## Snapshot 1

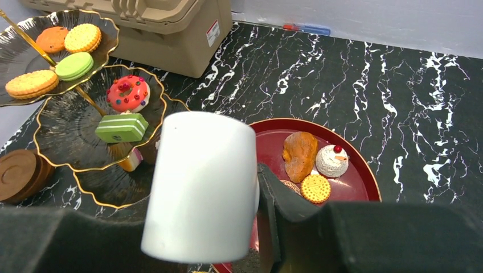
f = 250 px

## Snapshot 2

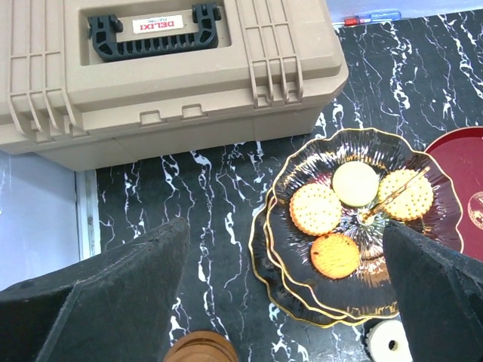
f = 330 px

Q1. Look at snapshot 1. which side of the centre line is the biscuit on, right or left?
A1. Right

